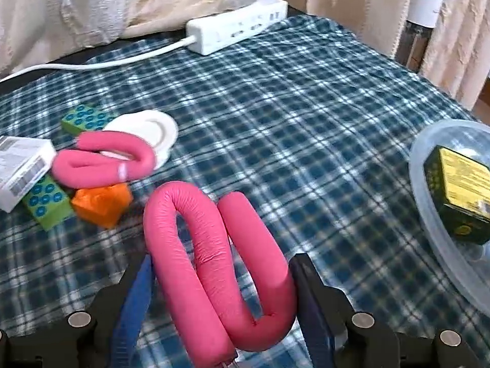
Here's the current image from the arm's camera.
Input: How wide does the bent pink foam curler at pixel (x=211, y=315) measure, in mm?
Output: 45 millimeters
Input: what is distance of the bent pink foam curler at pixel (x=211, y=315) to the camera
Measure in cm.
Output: 9.7 centimeters
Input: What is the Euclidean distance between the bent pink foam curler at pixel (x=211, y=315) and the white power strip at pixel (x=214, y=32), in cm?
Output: 36.2 centimeters
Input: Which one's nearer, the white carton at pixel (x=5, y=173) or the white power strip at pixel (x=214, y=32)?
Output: The white carton
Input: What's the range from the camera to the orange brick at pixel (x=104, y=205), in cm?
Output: 20.4 centimeters
